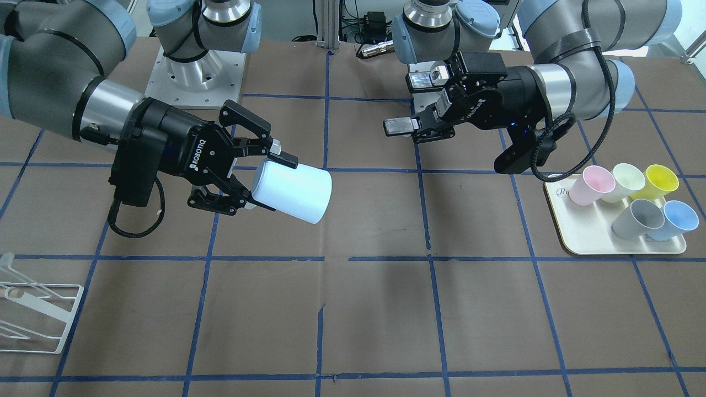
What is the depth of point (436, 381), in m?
0.740
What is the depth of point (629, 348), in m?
0.787
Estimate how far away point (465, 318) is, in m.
0.798
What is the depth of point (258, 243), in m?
0.863
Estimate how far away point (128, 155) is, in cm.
35.8
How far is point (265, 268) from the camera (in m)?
0.833
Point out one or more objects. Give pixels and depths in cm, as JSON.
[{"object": "pale green plastic cup", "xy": [627, 179], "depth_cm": 93.2}, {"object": "cream plastic tray", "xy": [579, 229], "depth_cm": 91.2}, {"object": "yellow plastic cup", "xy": [659, 181], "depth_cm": 93.5}, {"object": "white wire cup rack", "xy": [58, 302], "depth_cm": 77.3}, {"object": "grey plastic cup", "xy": [640, 215], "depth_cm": 88.7}, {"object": "aluminium frame post", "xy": [328, 11], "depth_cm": 109.4}]
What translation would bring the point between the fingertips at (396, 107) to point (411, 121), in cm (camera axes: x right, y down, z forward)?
2.6, 0.4, 5.2
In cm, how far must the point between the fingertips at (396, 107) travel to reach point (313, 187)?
14.0
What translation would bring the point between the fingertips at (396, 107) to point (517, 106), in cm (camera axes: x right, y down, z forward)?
14.3, -0.3, 0.6
